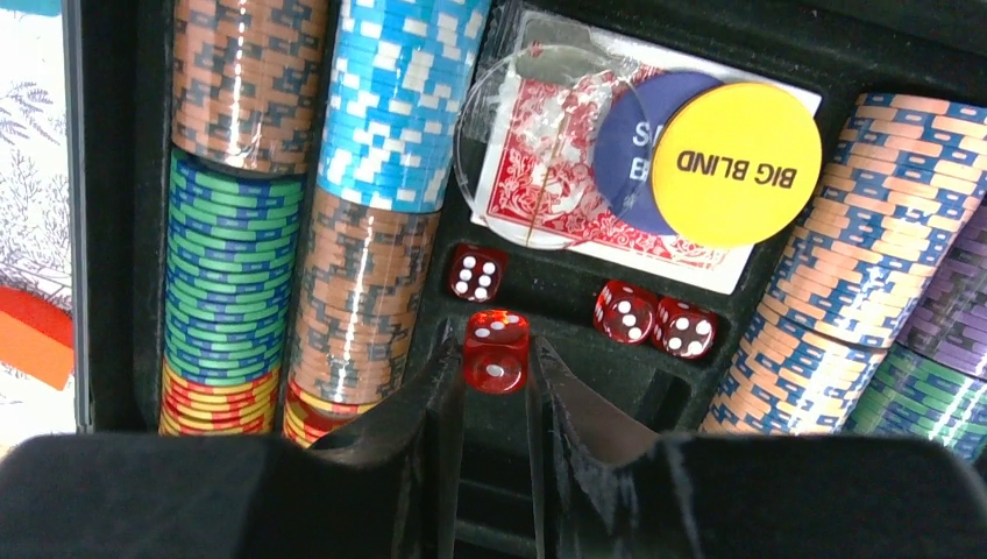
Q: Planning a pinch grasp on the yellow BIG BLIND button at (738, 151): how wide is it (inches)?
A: 1.9 inches
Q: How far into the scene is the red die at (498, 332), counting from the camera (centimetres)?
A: 13.9 centimetres
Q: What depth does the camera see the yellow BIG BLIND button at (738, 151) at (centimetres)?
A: 14.3 centimetres
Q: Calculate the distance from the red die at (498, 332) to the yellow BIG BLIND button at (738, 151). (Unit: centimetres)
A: 8.6 centimetres
